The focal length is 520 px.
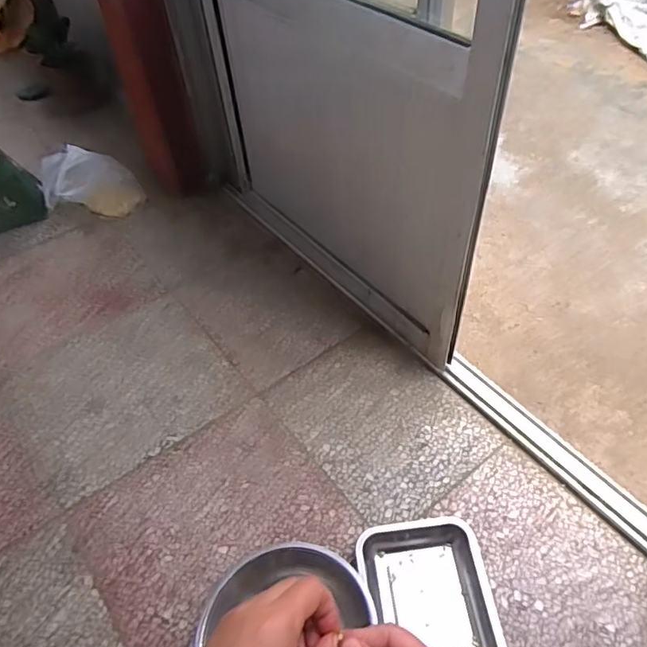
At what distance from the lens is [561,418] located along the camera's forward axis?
115.5 cm

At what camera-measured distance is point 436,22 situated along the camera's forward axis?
0.710m

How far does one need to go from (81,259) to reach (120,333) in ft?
1.100

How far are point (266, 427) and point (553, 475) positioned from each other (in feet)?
1.798

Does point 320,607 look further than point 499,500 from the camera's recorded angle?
No

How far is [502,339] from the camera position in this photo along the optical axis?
1340mm

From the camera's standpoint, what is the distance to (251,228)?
1.509 meters

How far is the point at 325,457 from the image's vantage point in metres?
0.976

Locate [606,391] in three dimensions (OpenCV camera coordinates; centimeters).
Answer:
(68.6, 16.7, 121.6)

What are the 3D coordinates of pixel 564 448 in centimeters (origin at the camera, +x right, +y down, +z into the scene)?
(45.5, 23.6, 94.6)

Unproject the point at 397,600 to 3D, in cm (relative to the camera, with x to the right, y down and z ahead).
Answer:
(11.6, 43.3, 79.2)

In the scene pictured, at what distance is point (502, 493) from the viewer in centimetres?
90.7

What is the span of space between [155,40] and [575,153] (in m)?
1.535

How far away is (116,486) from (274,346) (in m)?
0.418

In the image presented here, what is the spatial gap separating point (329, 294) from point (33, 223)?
950 millimetres

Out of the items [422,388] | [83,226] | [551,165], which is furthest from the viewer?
[551,165]

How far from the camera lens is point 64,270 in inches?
54.91

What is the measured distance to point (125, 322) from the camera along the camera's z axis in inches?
49.19

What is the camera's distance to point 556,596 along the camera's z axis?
79.1 cm

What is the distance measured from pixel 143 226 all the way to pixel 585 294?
1.283m

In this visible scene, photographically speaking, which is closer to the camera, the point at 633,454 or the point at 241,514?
the point at 241,514

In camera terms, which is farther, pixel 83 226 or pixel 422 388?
pixel 83 226

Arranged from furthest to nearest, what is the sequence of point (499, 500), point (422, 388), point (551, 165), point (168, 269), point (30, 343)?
point (551, 165), point (168, 269), point (30, 343), point (422, 388), point (499, 500)
